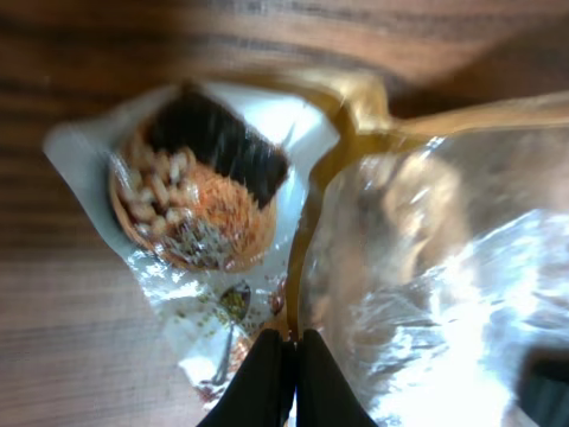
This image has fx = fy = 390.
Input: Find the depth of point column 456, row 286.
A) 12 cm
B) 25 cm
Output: A
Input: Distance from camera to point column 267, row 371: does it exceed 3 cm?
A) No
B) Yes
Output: B
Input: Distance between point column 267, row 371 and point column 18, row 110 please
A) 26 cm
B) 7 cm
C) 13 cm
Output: B
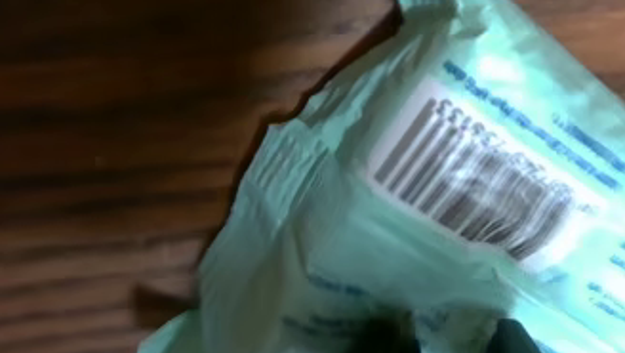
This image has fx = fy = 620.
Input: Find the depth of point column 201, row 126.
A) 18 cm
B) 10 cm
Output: B
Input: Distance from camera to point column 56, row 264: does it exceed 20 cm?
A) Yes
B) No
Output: B
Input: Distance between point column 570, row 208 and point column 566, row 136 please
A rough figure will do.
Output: 1 cm
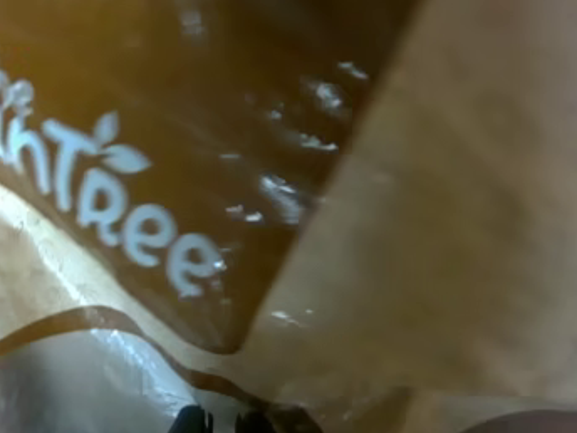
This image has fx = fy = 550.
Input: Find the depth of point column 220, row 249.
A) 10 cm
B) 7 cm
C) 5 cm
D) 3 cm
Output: A
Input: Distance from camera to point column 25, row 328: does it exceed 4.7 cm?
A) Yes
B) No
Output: A
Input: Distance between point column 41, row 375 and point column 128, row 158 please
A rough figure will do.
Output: 5 cm
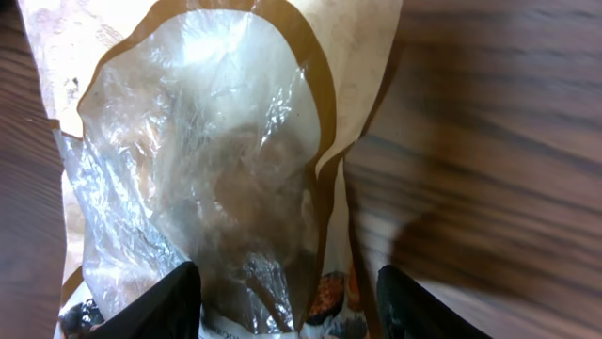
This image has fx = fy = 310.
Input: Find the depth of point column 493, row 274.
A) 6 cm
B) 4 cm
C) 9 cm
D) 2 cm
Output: C
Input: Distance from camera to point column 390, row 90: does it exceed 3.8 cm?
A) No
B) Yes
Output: B
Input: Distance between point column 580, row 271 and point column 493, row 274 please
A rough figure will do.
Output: 2 cm
